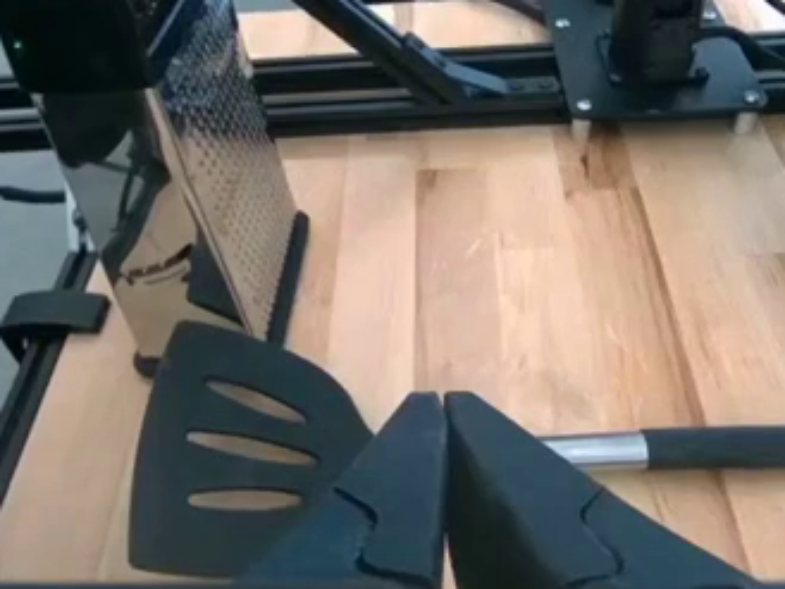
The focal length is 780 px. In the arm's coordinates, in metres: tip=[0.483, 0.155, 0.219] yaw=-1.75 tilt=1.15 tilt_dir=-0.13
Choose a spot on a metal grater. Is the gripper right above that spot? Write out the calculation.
Metal grater: at (180, 170)
Going straight down, the gripper lands: below the picture
Gap right in the picture ≈ -0.100 m
Gap up in the picture ≈ 0.193 m
Picture right, in the arm's axes = (cos(yaw), sin(yaw)) = (cos(-1.75), sin(-1.75)) = (-0.178, -0.984)
Picture up, in the arm's axes = (-sin(yaw), cos(yaw)) = (0.984, -0.178)
Move = gap right * picture right + gap up * picture up = -0.100 * (-0.178, -0.984) + 0.193 * (0.984, -0.178) = (0.208, 0.064) m
New position = tip + move = (0.483, 0.155) + (0.208, 0.064) = (0.691, 0.219) m
Distance to move = sqrt(0.208^2 + 0.064^2) = 0.218 m
Lined up (within 0.02 m)? 0.218 >= 0.02, so no
